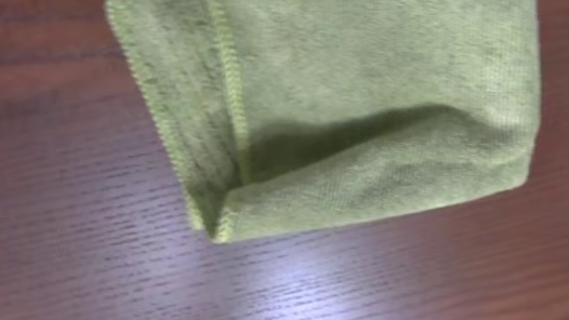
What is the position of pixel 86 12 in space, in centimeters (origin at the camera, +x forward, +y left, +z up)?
(20.0, 7.5, 5.6)

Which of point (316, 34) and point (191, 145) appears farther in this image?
point (191, 145)

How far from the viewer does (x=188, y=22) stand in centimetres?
18.6

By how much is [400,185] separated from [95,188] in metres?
0.132

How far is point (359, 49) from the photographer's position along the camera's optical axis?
191 millimetres

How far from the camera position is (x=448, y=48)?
19.4 centimetres

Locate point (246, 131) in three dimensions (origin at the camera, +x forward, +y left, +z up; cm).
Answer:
(20.2, 1.5, 1.1)

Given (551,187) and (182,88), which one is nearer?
(182,88)

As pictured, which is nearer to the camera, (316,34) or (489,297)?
(316,34)

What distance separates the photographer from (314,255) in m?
0.240

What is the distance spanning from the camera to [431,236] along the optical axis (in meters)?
0.243

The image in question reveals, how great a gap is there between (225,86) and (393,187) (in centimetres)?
7.9

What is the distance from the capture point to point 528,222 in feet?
0.805

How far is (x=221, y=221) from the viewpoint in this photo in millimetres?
185

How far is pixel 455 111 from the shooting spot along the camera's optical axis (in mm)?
205

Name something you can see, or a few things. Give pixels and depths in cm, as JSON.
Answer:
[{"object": "folded cloth", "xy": [345, 60], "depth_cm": 19.1}]

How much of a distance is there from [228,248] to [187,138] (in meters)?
0.059

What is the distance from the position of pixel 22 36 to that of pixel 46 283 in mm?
109
